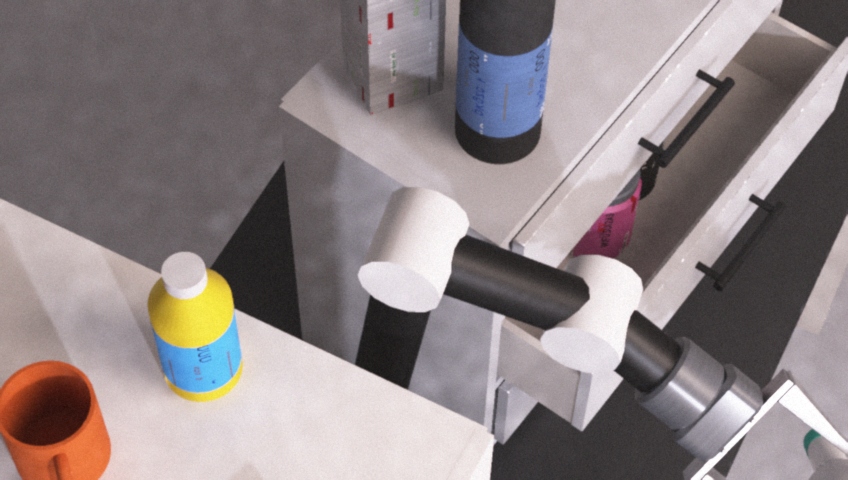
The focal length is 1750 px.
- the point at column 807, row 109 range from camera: 1.8 m
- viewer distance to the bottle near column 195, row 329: 1.2 m
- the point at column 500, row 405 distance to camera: 1.8 m
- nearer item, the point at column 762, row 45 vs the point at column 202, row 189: the point at column 762, row 45
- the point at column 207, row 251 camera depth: 3.0 m
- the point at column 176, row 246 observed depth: 3.0 m
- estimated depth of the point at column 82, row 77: 3.2 m
